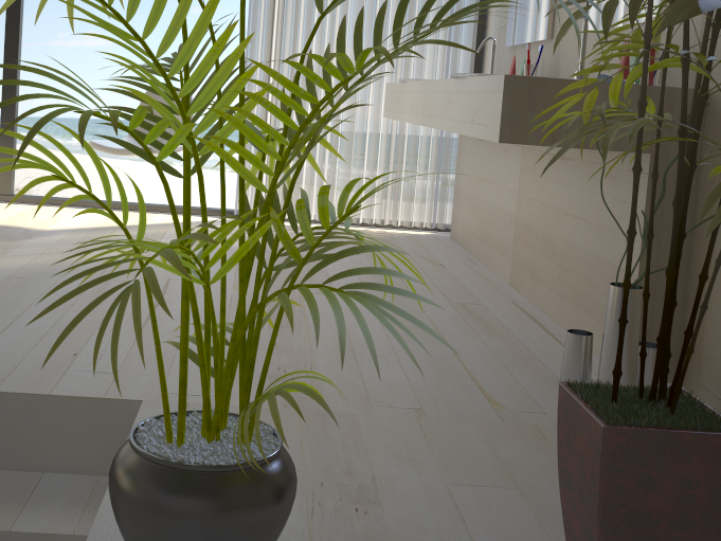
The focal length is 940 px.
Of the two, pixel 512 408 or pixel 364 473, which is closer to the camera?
pixel 364 473

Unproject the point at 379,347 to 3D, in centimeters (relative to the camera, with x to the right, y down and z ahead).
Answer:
(5, 21, 266)

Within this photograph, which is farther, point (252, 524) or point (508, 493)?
point (508, 493)

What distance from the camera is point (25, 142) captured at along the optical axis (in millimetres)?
945

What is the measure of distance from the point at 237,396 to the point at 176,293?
103 centimetres

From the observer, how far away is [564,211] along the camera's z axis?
10.2 feet

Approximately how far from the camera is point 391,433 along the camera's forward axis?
2.00 meters

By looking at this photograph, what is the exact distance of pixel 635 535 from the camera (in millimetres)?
1381

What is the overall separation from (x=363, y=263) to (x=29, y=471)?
2101 millimetres

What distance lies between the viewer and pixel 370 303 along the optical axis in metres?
1.18

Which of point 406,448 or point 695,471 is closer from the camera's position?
point 695,471

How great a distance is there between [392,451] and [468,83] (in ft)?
4.29

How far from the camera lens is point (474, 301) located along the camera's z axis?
340 cm

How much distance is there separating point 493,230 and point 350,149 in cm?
112

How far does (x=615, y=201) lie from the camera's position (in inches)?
106

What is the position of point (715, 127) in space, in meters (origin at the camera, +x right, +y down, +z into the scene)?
(0.89, -0.36, 2.41)

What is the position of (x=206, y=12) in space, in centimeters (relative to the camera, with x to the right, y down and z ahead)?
(-18, -30, 107)

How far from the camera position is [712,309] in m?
2.41

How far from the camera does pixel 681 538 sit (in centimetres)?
139

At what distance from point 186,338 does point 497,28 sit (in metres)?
3.77

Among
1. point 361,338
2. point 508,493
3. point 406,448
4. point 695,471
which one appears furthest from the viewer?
point 361,338

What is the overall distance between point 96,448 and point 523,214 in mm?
2035

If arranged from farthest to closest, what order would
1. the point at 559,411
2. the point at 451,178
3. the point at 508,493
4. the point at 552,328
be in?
the point at 451,178
the point at 552,328
the point at 508,493
the point at 559,411
